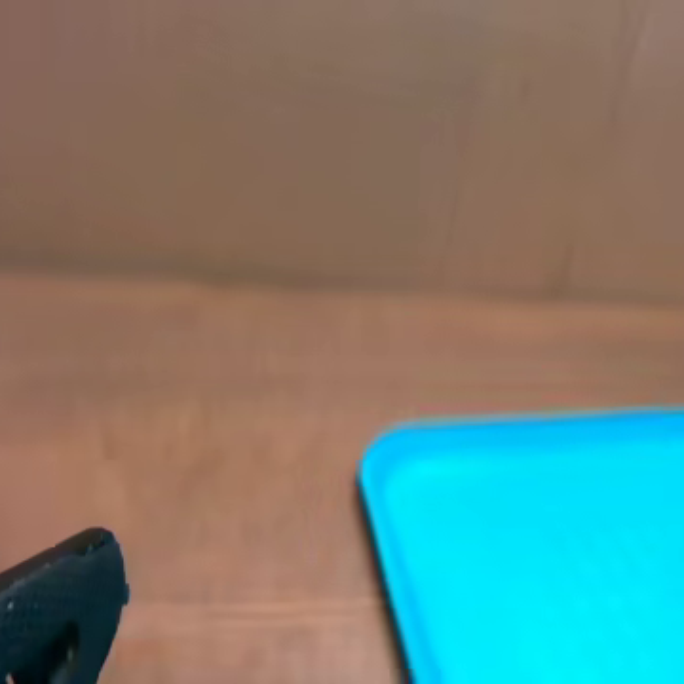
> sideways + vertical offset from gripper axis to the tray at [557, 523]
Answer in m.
right: 0.080 and down: 0.183
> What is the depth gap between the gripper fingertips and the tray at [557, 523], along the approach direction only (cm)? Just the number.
20.9
